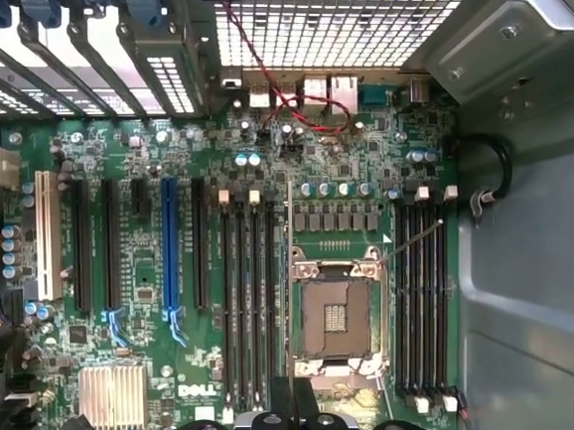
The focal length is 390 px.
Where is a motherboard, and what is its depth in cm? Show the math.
Location: (195, 262)
Opposite edges: (23, 298), (456, 271)
Apparent span = sqrt((456 - 23)^2 + (298 - 271)^2) = 434 px
True span: about 30.8 cm
Distance from the camera = focal length * true span / apparent span = 390 * 30.8 / 434 = 27.7 cm
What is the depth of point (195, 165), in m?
0.276
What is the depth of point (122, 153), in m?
0.273
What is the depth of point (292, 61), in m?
0.230
